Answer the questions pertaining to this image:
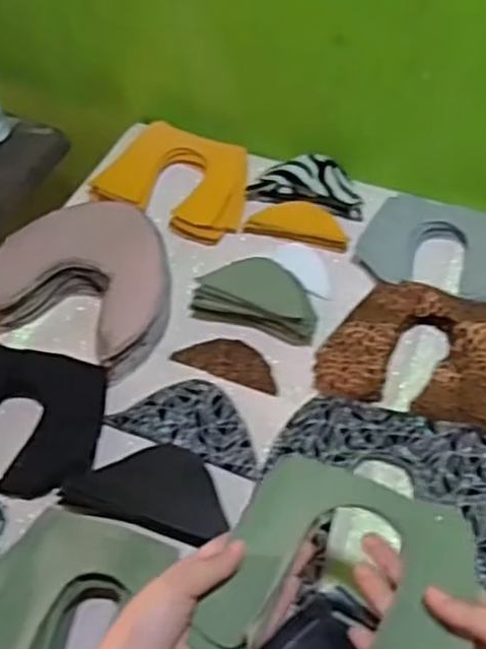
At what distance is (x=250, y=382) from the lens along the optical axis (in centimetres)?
68.3

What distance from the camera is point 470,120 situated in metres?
0.69

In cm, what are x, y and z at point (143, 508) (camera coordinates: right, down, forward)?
(-8.2, 15.2, 61.7)

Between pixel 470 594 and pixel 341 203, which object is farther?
pixel 341 203

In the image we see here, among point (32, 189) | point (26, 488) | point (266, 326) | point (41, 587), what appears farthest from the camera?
point (32, 189)

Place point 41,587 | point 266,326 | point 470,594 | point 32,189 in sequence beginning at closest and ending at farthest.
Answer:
point 470,594
point 41,587
point 266,326
point 32,189

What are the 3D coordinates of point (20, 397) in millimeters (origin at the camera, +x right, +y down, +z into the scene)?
(-204, 67, 681)

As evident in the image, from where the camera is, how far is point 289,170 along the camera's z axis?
2.602 ft

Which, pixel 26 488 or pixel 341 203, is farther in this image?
pixel 341 203

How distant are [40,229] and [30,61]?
0.978 feet

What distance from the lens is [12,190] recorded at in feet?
2.86

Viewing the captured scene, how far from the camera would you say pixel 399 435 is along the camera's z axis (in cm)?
62.0

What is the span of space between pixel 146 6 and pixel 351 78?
236mm

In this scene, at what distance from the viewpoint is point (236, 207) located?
798 millimetres

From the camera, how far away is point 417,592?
41.9 cm

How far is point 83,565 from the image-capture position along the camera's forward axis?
1.794 ft

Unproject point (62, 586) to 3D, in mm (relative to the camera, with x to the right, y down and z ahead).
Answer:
(-131, 189, 540)

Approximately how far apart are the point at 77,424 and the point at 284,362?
0.20 m

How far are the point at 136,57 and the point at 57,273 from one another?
0.28m

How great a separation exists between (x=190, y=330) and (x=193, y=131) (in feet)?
0.89

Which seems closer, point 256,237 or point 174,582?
point 174,582

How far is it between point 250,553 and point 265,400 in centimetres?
23.6

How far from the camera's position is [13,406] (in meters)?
0.68
